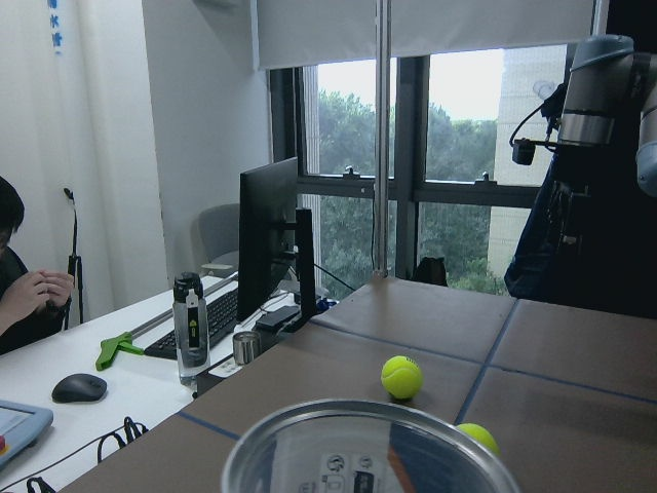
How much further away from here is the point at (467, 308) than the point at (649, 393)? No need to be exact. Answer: roughly 0.4 m
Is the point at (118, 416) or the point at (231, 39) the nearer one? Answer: the point at (118, 416)
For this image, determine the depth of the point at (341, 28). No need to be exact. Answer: roughly 2.5 m
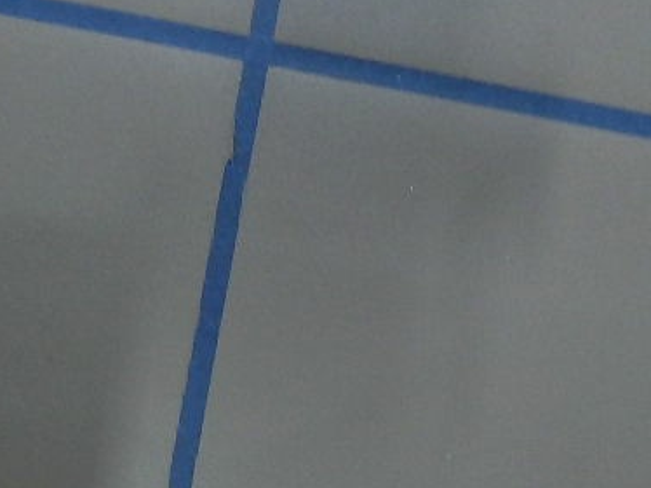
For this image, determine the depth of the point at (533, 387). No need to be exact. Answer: roughly 0.3 m
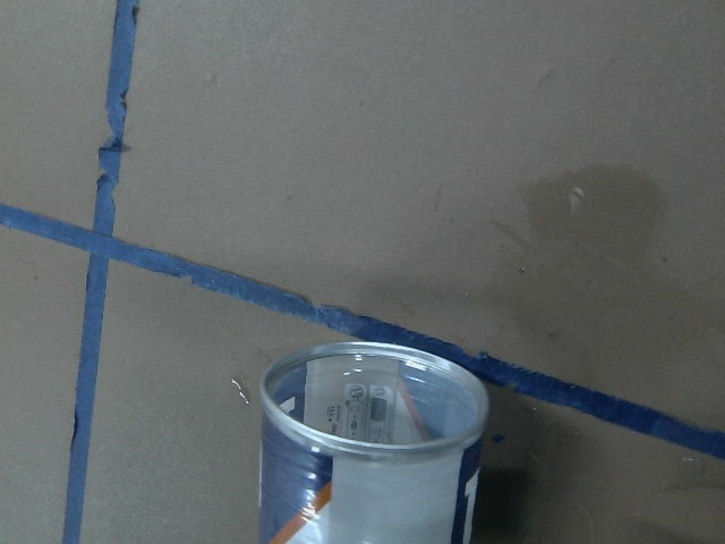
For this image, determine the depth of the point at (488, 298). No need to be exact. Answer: roughly 0.2 m
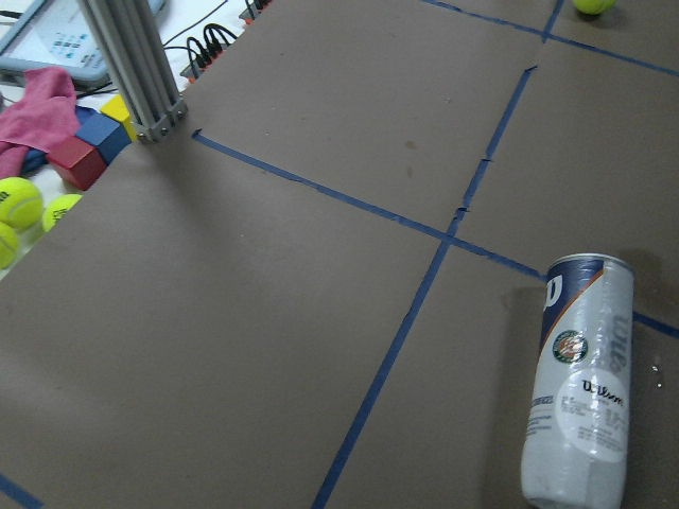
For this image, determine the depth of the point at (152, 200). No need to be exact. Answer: roughly 0.6 m
